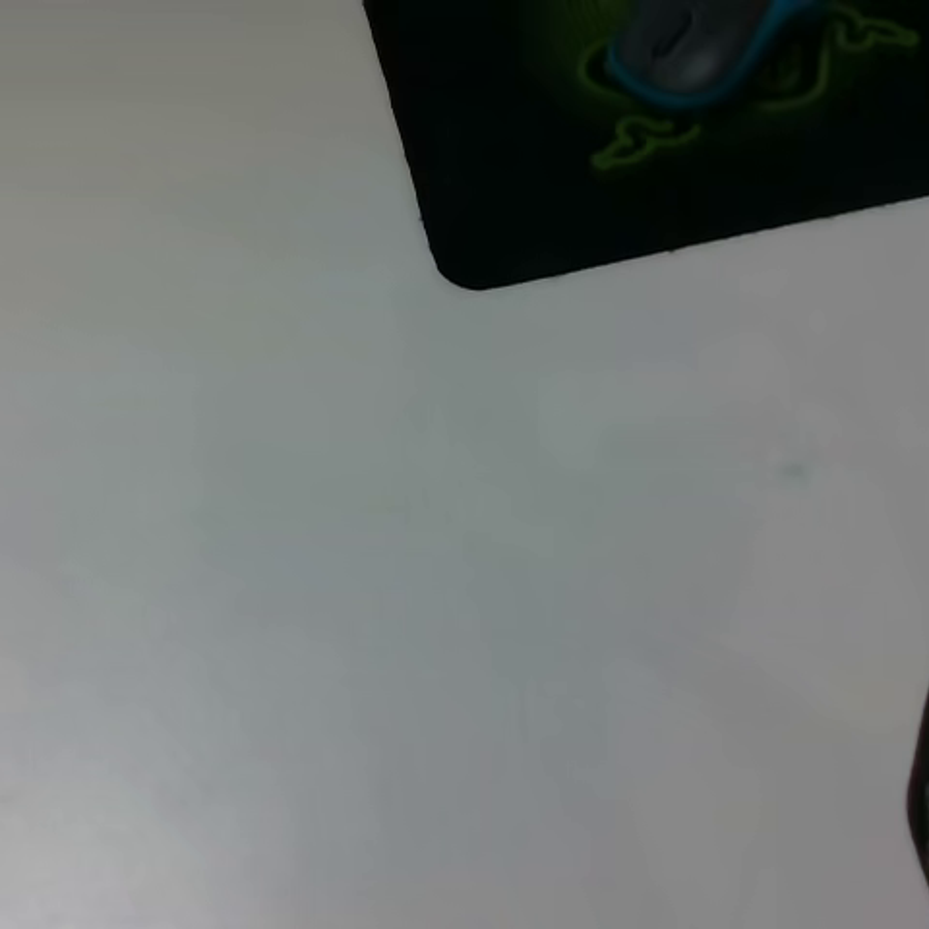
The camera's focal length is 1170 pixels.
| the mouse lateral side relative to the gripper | right |
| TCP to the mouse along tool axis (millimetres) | 401 |
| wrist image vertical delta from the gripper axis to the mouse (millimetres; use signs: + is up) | +44 |
